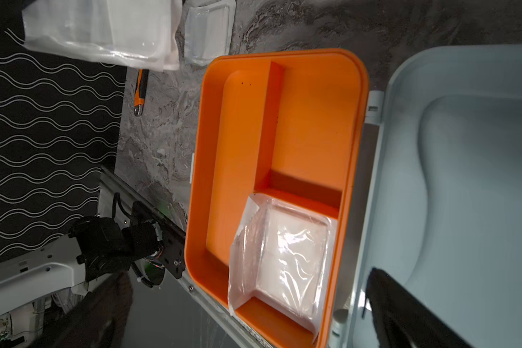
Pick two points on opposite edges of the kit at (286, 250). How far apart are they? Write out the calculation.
Real size ~ 9.4 cm
Opposite edges: (269, 305), (301, 207)
Apparent size = sqrt((301 - 269)**2 + (305 - 207)**2) = 103 px
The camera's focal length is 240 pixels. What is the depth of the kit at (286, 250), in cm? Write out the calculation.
Depth = focal length * real size / apparent size = 240 * 9.4 / 103 = 21.9 cm
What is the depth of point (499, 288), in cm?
14.8
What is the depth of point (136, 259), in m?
0.459
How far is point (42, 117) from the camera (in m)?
0.569
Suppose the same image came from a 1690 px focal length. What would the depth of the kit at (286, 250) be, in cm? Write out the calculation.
Depth = focal length * real size / apparent size = 1690 * 9.4 / 103 = 154.2 cm
